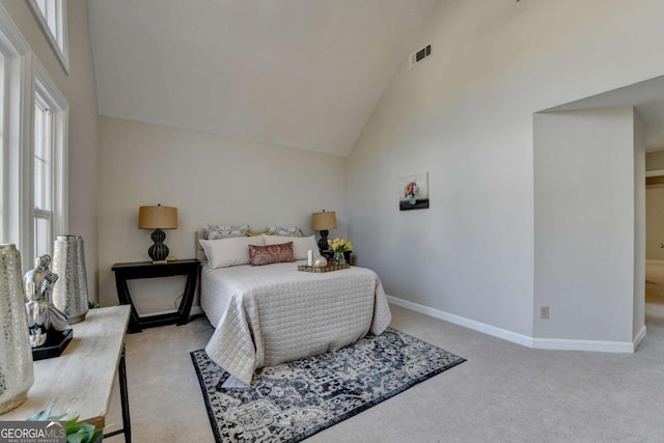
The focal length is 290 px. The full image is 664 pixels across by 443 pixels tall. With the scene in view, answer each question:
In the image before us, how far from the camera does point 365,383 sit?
2.11m

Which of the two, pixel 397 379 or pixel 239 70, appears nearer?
pixel 397 379

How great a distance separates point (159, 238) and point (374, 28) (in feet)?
11.9

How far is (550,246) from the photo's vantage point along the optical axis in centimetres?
271

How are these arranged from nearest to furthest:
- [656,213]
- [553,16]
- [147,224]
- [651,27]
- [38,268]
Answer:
[38,268] → [651,27] → [553,16] → [147,224] → [656,213]

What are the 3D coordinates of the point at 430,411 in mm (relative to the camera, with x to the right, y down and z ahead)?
(608, 1177, 1810)

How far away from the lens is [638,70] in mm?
2102

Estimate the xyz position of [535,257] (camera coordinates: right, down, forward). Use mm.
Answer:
(1894, 337, 2713)

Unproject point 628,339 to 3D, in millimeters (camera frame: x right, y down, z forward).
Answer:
(2610, 1042, 2572)

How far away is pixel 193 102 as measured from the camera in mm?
3551

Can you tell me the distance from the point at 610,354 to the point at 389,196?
2773 millimetres

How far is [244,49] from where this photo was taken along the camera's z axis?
3277 millimetres

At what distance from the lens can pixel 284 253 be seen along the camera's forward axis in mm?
3615

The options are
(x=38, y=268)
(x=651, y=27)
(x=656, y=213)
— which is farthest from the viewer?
(x=656, y=213)

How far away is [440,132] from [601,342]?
2.59 meters

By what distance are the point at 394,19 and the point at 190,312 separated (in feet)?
14.4

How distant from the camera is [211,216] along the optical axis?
3912mm

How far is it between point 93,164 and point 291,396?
9.68ft

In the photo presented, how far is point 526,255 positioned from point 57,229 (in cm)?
382

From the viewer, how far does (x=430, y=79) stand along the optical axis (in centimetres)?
365

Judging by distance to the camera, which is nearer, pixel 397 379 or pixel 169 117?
pixel 397 379

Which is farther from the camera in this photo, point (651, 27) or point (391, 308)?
point (391, 308)

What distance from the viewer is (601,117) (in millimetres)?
2578
